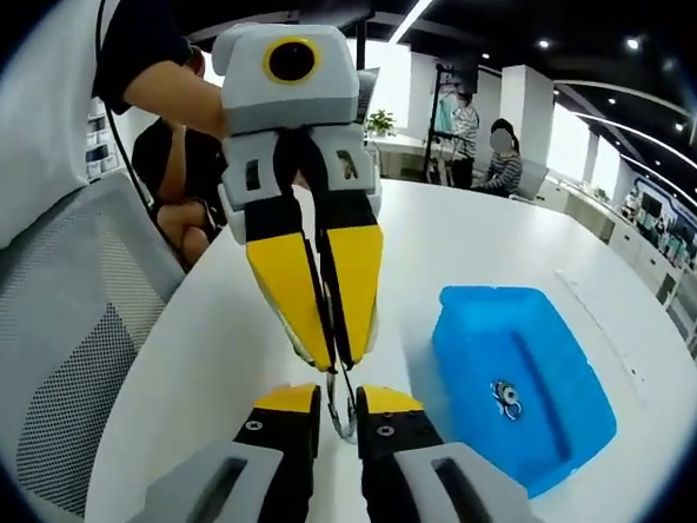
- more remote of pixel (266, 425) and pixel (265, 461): pixel (266, 425)
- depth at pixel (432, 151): 190.6 centimeters
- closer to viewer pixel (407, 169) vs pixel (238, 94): pixel (238, 94)
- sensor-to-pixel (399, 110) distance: 362.0 centimeters
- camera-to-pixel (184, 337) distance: 18.5 centimeters
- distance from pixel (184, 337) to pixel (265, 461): 19.0 centimeters
